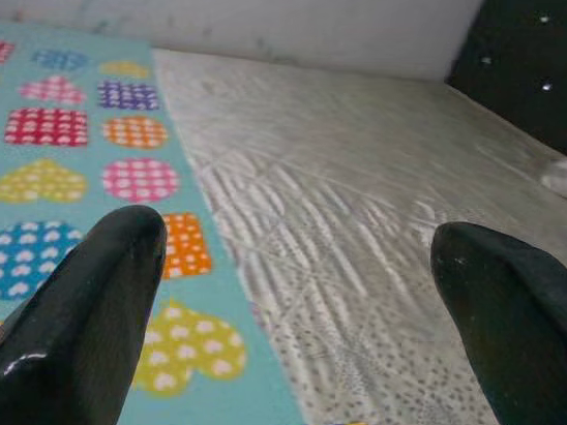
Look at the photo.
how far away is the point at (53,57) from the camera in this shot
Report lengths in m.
0.986
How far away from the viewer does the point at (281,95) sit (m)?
1.188
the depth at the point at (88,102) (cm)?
86.4
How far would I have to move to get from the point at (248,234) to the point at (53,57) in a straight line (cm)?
72.3
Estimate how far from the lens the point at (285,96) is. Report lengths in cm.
118.5
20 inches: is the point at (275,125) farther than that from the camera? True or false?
True.
